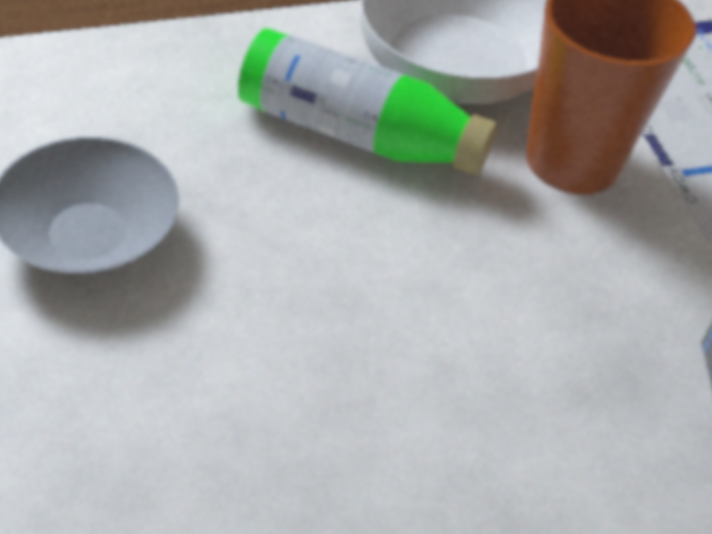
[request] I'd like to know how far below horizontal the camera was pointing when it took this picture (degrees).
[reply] 48 deg
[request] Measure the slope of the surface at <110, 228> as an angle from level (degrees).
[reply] 0 deg
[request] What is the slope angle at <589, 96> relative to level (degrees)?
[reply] 83 deg
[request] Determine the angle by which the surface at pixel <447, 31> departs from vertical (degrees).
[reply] 90 deg
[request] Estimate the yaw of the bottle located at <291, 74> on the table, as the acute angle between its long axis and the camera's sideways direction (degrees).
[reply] 25 deg
